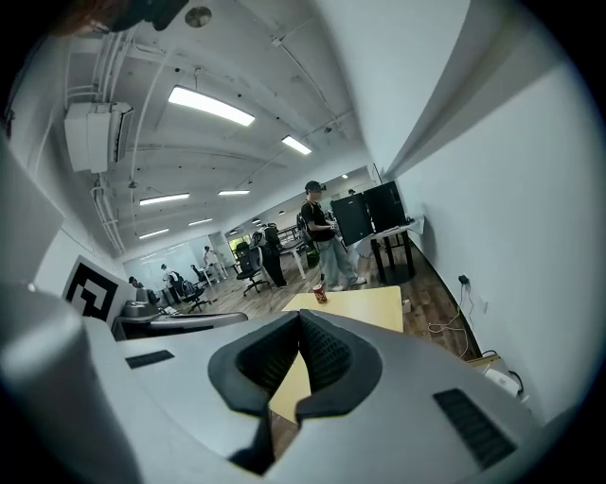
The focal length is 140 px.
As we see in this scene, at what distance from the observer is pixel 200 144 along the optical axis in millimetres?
2270

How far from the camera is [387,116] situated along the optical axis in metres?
0.923

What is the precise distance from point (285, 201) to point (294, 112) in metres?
3.229

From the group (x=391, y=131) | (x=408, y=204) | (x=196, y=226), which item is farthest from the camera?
(x=196, y=226)

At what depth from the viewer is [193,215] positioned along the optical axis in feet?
16.156

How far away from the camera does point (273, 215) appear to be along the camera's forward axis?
5504 millimetres

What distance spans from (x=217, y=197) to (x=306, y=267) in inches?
177.80

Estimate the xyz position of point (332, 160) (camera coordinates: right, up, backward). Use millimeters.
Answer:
(1025, 2577, -4248)

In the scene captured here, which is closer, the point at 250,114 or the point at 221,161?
the point at 250,114

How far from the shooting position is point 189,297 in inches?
109.70

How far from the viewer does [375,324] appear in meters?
0.431

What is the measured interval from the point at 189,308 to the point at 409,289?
4.834 meters

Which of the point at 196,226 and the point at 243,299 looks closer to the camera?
the point at 243,299

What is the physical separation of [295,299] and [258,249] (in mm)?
1998

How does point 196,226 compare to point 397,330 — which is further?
point 196,226

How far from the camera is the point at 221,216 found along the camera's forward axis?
17.215 feet

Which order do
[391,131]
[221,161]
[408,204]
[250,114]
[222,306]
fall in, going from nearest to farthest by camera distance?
[391,131], [250,114], [408,204], [222,306], [221,161]

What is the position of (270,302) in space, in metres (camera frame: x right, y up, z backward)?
(-0.554, -1.127, -2.412)

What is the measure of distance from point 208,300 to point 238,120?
415.4cm

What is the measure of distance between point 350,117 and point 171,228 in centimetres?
681.4

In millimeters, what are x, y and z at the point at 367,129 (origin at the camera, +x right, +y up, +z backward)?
(1199, 1991, -2062)

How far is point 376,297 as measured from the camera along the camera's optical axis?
1.876ft

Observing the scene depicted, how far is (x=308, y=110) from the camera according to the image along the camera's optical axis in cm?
232.9
